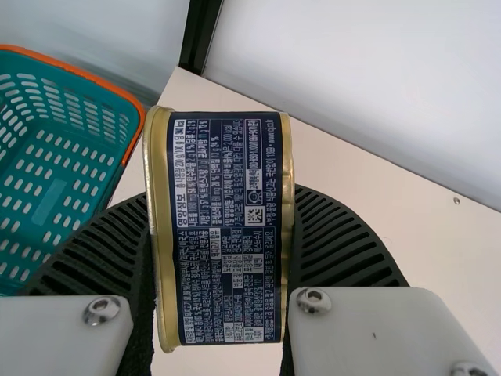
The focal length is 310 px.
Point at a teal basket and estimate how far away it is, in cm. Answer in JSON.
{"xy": [70, 125], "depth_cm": 62.5}
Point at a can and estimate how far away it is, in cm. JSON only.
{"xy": [220, 168], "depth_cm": 9.8}
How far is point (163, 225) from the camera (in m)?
0.100
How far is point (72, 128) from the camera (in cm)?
63.0
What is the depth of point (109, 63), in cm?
62.7
